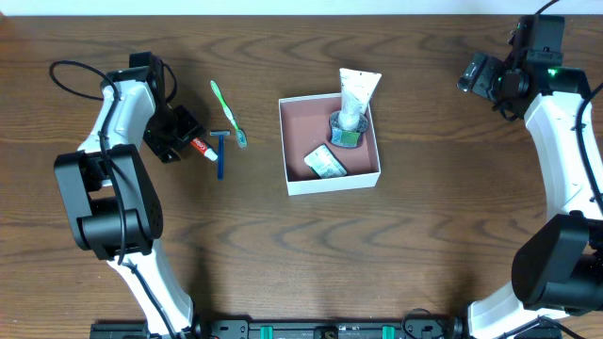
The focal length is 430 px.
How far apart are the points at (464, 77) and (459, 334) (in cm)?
43.5
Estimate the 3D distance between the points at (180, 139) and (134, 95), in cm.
21.6
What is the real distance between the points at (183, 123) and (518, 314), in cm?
64.6
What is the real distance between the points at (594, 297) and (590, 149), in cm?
16.2
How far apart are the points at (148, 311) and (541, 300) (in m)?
0.513
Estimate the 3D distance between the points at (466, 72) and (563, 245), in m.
0.402
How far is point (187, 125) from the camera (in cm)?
83.8
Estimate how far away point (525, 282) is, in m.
0.486
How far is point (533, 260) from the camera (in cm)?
47.2
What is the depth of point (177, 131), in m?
0.817
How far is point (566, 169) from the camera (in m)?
0.473
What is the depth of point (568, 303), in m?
0.468
